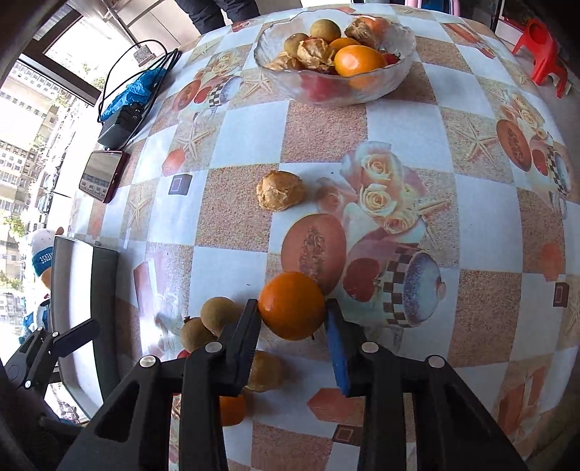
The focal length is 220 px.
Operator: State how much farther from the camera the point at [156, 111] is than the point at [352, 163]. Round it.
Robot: Approx. 0.08 m
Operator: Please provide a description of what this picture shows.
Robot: A black two-fingered gripper is positioned around an orange fruit on a table with a checkered, printed covering, with other round items nearby, a bowl of fruit at the far side, and a phone and a cable to the left.
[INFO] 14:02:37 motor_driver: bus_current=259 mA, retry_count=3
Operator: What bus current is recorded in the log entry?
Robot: The recorded bus current is 259 mA.
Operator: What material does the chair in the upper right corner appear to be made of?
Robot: Red plastic
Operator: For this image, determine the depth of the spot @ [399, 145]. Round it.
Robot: Approx. 0.13 m
